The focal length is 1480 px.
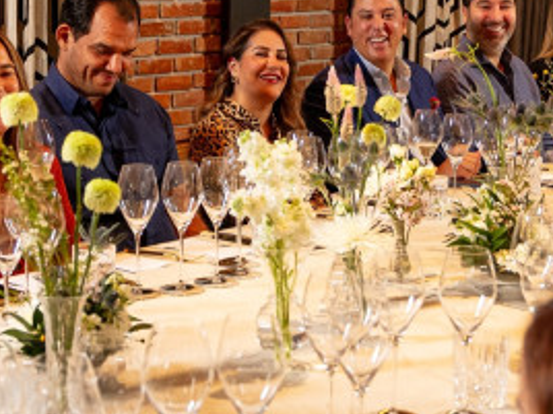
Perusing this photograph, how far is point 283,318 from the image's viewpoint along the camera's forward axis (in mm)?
2322

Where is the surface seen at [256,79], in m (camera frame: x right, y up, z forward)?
(-0.06, 0.41, 4.74)

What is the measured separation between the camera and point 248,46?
15.5ft

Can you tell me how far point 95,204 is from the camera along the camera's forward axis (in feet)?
6.74

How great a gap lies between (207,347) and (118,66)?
266cm

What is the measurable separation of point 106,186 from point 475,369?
717mm

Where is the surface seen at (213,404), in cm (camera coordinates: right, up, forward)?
(-10, -32, 238)

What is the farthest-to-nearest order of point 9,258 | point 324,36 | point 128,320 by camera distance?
point 324,36 → point 9,258 → point 128,320

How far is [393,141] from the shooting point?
4383 mm

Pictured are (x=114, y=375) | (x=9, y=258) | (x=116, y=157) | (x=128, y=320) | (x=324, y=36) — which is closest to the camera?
(x=114, y=375)

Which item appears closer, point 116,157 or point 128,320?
point 128,320

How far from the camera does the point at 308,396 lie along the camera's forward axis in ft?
7.96

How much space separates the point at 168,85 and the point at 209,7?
0.41 metres

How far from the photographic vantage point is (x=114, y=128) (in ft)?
14.9

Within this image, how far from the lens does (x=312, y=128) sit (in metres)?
5.34

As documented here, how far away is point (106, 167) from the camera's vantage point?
4.41 m

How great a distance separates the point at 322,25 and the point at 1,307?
4.26m

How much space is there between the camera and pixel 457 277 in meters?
2.70

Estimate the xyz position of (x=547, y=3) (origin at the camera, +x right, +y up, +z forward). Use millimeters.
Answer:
(1466, 1102, 8145)

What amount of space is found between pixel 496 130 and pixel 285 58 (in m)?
1.04

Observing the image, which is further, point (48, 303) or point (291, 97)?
point (291, 97)

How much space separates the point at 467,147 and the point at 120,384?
273 centimetres
